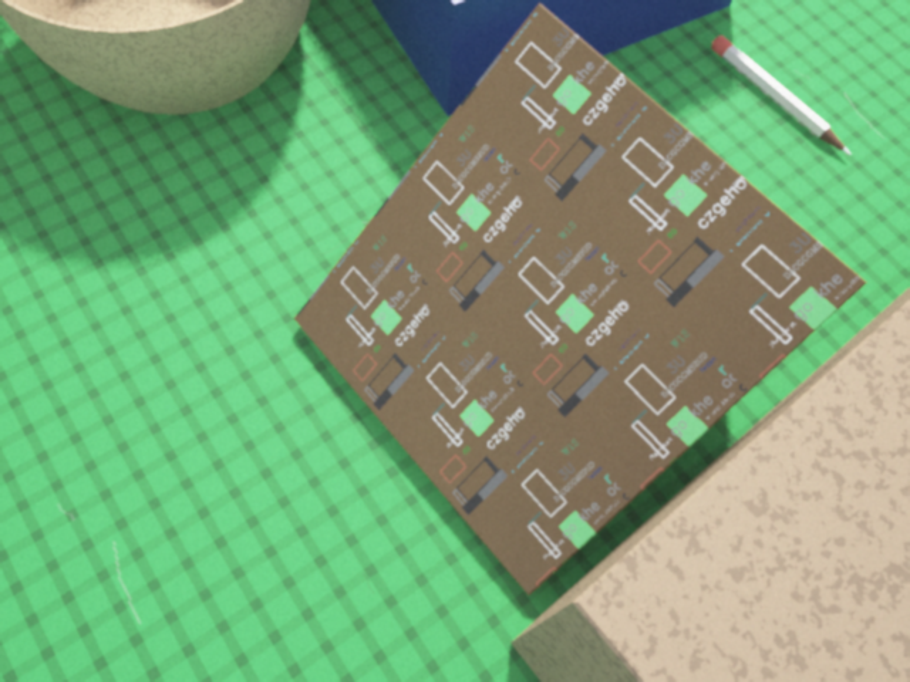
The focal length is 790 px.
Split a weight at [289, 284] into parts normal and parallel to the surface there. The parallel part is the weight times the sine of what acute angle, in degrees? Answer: 0
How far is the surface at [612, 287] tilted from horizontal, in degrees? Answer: 38
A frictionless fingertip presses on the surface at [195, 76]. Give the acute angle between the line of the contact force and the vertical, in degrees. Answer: 79
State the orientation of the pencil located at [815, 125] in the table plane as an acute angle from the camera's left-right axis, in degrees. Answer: 51
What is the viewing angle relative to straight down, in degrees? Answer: 25
